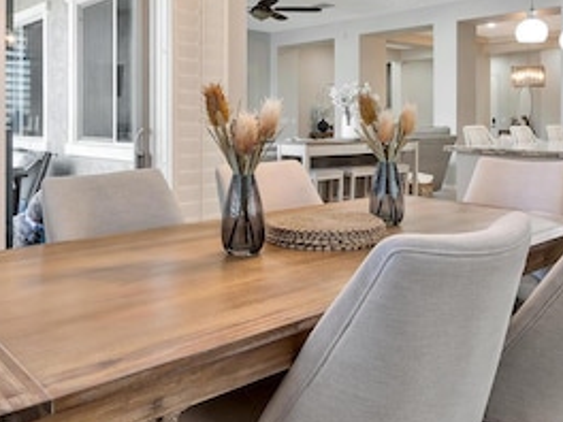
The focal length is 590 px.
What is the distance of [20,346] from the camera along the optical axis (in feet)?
3.50

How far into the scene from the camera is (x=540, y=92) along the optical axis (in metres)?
11.7

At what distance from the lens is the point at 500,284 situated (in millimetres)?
1037

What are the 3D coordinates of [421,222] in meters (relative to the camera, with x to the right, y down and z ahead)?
(0.50, 0.03, 2.13)

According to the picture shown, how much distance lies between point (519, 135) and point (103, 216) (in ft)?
15.3

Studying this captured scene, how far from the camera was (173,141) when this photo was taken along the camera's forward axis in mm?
3476

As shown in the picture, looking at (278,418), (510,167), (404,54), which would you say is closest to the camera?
(278,418)

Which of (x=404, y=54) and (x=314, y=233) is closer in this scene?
(x=314, y=233)

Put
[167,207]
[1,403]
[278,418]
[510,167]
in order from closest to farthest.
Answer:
[1,403] < [278,418] < [167,207] < [510,167]

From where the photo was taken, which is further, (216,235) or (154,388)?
(216,235)

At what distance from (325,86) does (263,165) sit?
8.98 m

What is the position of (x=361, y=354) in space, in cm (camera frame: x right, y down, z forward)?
(13, 22, 100)

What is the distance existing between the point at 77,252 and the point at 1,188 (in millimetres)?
1424

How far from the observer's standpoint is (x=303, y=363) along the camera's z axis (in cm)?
106

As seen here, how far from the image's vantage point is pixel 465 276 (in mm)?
967

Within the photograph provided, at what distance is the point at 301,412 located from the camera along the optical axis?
107 centimetres

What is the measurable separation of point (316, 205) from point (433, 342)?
5.00 ft

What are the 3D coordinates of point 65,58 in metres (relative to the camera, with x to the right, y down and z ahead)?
(-1.38, -0.99, 3.74)

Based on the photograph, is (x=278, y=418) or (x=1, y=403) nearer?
(x=1, y=403)

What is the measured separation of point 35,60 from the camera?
3.42 meters

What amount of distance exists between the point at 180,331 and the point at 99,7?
3.20 m

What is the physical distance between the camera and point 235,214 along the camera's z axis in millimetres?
1680

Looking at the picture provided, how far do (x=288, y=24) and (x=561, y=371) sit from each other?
9.34m
